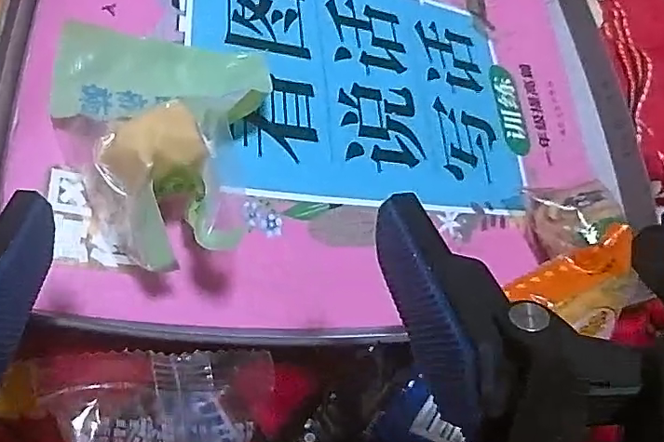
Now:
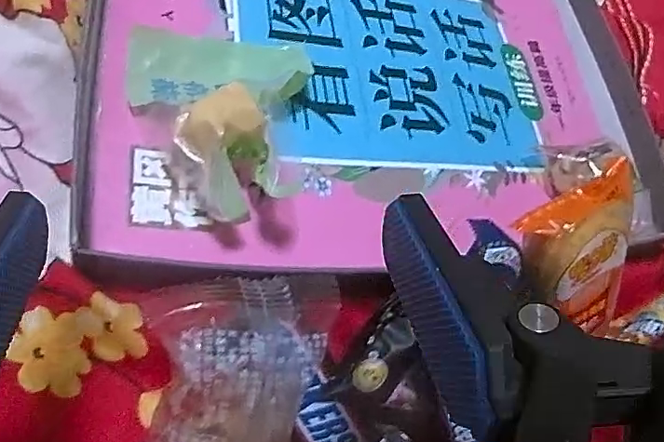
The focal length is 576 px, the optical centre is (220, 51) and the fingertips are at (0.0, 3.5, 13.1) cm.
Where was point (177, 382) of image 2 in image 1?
out of view
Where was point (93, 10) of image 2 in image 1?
out of view
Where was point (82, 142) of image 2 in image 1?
out of view
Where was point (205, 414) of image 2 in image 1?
out of view
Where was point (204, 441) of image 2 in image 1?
out of view
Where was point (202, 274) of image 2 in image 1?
[110, 339]
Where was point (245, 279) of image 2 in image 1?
[159, 352]
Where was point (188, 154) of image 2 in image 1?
[110, 184]
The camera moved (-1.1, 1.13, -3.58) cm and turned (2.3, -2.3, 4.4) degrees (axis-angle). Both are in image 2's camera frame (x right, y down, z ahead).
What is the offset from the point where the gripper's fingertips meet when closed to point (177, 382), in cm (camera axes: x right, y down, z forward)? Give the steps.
Same point in image 1: out of view, so can't triangulate
Depth ≈ 13.5 cm
Right of the camera ≈ -1.2 cm
Down from the camera ≈ 8.8 cm
From the fingertips = (right, down, depth) - fingertips = (-1.2, 8.8, 13.5) - (0.0, 3.5, 13.1) = (-1.2, 5.3, 0.4) cm
Would the fingertips close on that exact spot? no
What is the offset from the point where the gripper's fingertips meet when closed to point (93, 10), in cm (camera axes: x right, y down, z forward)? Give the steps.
Same point in image 1: out of view, so can't triangulate
Depth ≈ 21.4 cm
Right of the camera = (x - centre x) · depth / focal length = (93 - 220) · 21.4 / 576 = -4.7 cm
Down from the camera = (y - centre y) · depth / focal length = (10 - 51) · 21.4 / 576 = -1.5 cm
From the fingertips = (right, down, depth) - fingertips = (-4.7, -1.5, 21.4) - (0.0, 3.5, 13.1) = (-4.7, -5.0, 8.3) cm
Would the fingertips close on that exact spot? no
